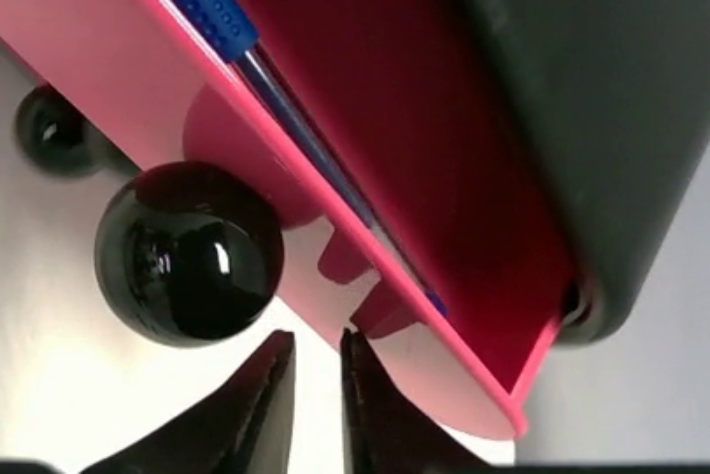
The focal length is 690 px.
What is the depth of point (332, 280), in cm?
14.2
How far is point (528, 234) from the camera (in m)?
0.151
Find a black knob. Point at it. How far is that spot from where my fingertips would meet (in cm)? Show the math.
Where the fingertips would meet: pixel (316, 348), depth ~ 14.9 cm
Black knob: pixel (188, 239), depth ~ 11.8 cm
Forward = object depth - fingertip depth = 11.8 - 14.9 = -3.1 cm
Right of the fingertips ~ -2.1 cm
Down from the fingertips ~ -2.2 cm
Distance = sqrt(forward**2 + right**2 + down**2) = sqrt((-3.1)**2 + (-2.1)**2 + (-2.2)**2) = 4.3 cm
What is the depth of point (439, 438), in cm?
8.9
